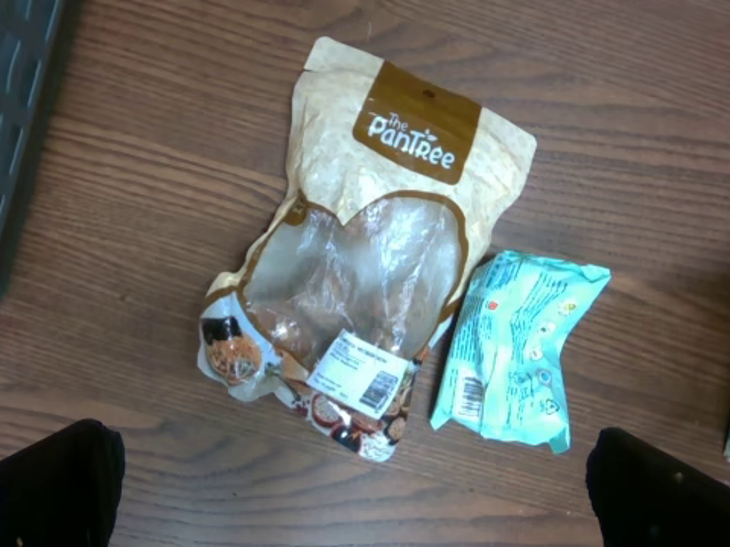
From the look of it, the spot at pixel (405, 313) is 289mm from the camera.
The distance separating the spot at pixel (152, 198) and the spot at pixel (698, 348) is roughly 370mm.
The camera is separated from the spot at pixel (505, 23) by 327mm.
The z-distance from the camera to the spot at pixel (17, 259) is 289mm.
Going straight from the spot at pixel (405, 313) to the spot at pixel (149, 490) covers 189mm.
